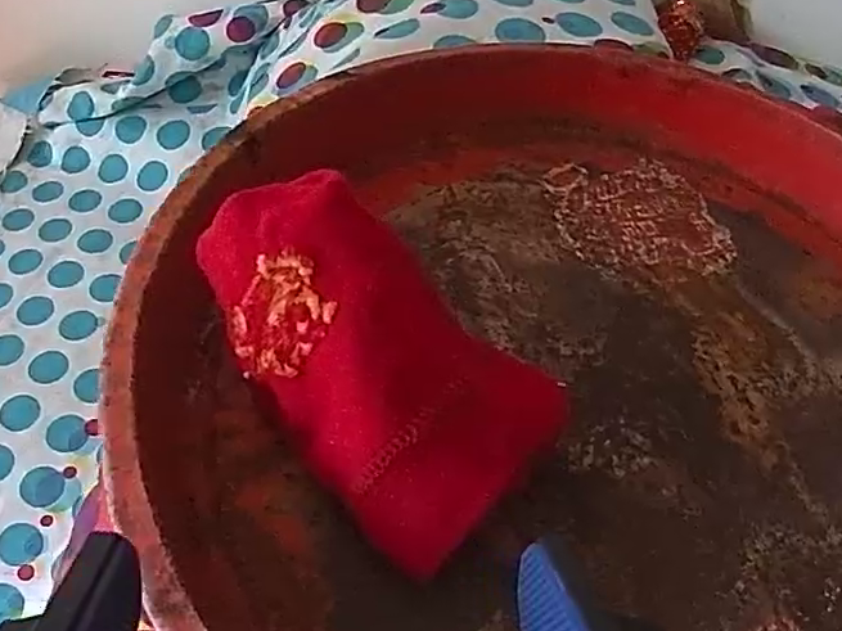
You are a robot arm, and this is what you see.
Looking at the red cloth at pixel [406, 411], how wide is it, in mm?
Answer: About 50 mm
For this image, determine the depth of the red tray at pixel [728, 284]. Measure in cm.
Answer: About 26.8 cm
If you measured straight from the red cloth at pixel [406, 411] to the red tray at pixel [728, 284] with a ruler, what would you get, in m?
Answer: About 0.164 m
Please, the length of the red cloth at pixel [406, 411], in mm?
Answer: About 97 mm
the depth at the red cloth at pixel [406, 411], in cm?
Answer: About 17.9 cm
